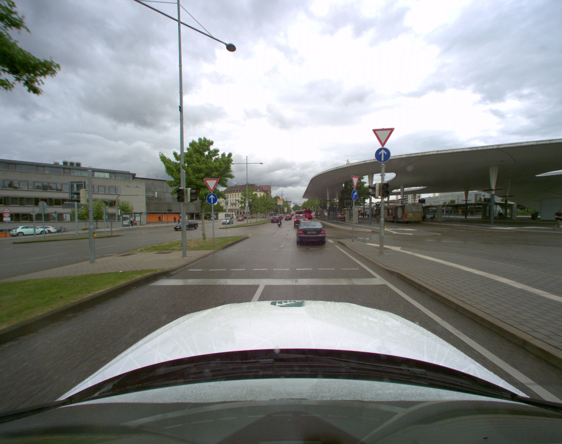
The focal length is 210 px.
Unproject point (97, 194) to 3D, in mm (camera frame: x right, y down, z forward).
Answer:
(-43850, -6084, 49059)

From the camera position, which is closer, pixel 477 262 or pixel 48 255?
pixel 477 262

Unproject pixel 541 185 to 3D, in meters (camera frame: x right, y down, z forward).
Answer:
(47.79, -6.54, 39.20)

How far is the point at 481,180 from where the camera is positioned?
3585 centimetres

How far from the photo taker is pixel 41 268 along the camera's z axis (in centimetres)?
771

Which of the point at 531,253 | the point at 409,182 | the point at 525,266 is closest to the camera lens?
the point at 525,266

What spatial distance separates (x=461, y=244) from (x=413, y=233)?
5.50m

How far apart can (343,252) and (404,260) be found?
2569 millimetres

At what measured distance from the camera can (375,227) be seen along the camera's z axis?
69.0 ft

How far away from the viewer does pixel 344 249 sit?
976 cm

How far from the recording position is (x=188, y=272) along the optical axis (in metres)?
6.21

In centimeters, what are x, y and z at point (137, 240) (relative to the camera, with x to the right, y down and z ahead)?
(-1176, 155, 1678)

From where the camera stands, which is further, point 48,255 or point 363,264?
point 48,255

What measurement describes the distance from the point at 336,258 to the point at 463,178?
38520mm

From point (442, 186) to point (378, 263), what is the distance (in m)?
50.5

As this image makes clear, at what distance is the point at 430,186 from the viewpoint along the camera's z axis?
1879 inches

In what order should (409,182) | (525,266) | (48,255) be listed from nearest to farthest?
(525,266) < (48,255) < (409,182)

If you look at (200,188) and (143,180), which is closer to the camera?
(200,188)

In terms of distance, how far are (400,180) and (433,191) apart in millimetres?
25622

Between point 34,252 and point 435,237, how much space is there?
2375 centimetres

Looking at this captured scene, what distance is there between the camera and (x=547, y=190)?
38.5 m

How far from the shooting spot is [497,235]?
1387 centimetres

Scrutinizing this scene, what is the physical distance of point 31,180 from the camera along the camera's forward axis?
142ft
